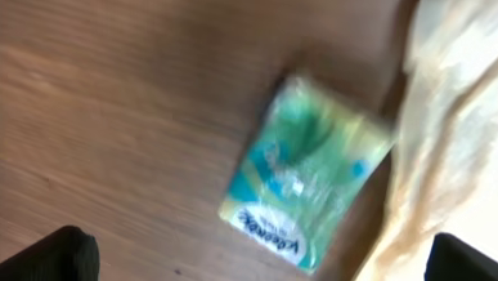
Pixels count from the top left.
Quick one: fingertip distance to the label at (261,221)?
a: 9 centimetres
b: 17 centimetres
a: 9 centimetres
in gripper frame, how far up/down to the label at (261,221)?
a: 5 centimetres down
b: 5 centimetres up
a: 5 centimetres down
